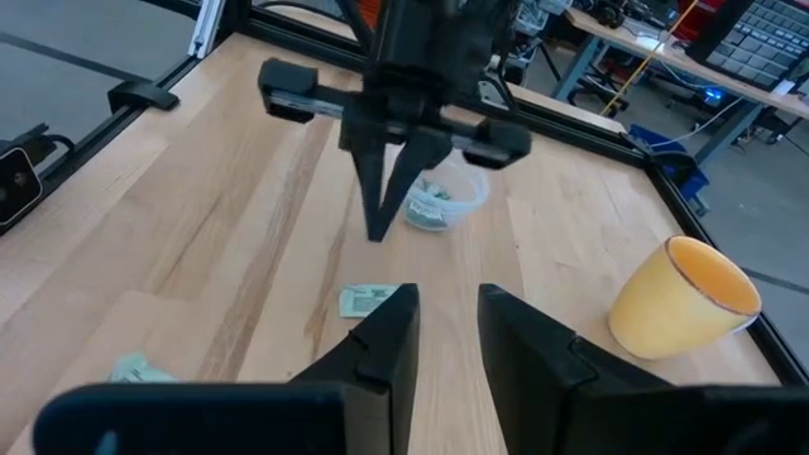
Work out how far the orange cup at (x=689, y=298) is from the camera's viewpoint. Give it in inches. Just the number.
13.0
